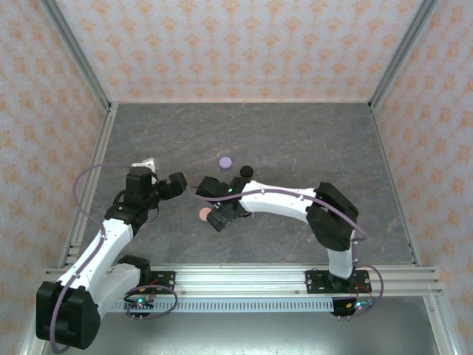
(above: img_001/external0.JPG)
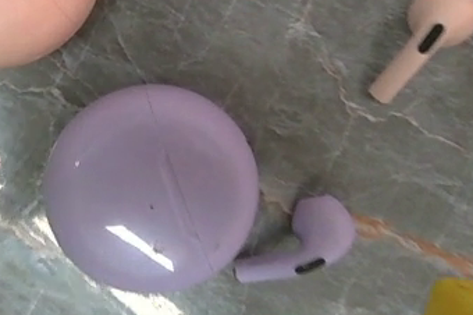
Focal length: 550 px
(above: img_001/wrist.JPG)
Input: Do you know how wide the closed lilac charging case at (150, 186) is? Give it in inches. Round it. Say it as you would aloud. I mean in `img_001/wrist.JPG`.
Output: Two inches
